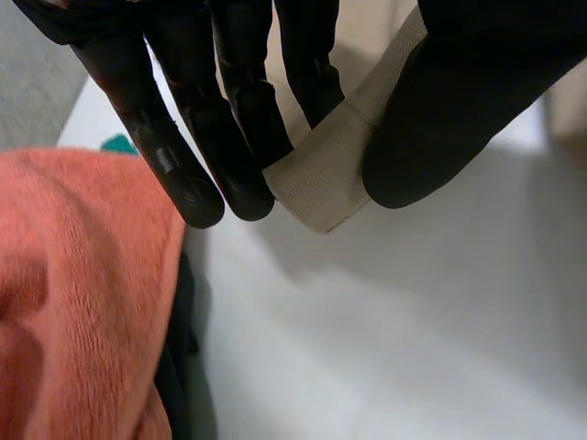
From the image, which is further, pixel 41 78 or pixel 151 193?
pixel 41 78

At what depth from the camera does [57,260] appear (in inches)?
6.89

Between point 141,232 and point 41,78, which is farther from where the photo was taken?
point 41,78

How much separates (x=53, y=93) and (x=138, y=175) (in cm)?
37.9

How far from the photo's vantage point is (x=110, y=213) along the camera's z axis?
0.682ft

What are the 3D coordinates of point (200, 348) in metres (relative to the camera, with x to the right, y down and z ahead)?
(-0.053, 0.071, 0.204)

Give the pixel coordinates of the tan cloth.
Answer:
(320,180)

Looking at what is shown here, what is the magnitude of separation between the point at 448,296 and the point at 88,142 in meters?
0.426

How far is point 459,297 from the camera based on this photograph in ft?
0.500

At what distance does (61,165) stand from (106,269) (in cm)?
8.4

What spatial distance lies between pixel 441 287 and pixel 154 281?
14.2 centimetres

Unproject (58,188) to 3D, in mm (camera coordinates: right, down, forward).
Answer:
(-135, -20, 204)

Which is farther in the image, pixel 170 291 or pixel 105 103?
pixel 105 103

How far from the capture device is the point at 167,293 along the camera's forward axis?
0.615 ft

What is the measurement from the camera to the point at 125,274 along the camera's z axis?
0.186 meters

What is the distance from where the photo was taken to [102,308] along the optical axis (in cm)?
16.9

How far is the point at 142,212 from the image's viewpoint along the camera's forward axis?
0.209 metres

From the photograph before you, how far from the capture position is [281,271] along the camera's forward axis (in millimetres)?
194
